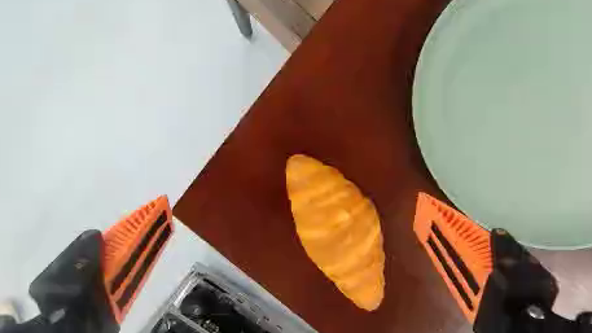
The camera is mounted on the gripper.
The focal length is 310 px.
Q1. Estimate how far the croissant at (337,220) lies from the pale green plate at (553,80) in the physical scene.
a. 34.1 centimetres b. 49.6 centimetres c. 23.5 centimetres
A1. c

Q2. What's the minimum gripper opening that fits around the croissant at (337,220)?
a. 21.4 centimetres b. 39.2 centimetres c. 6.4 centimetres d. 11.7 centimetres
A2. c

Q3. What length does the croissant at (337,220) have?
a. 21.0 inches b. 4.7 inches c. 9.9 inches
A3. b

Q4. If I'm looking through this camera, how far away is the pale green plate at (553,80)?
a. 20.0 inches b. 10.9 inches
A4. b

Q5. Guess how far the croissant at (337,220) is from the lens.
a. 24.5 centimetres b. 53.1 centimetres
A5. a

